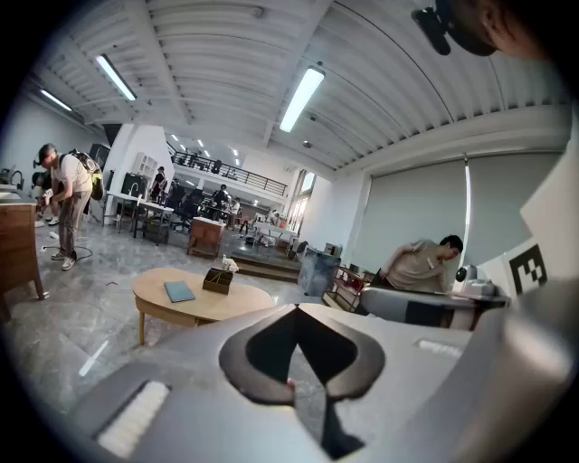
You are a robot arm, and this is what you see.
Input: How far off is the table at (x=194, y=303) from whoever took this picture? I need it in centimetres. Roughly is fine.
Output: 65 centimetres
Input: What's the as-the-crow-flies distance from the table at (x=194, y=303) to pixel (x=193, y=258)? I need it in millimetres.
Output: 2018 millimetres
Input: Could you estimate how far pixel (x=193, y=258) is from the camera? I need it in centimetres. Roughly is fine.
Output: 221 centimetres
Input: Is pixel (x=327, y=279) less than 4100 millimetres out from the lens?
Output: Yes
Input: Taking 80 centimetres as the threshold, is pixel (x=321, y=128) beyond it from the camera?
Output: Yes
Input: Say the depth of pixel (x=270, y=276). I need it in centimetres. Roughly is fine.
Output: 251 centimetres
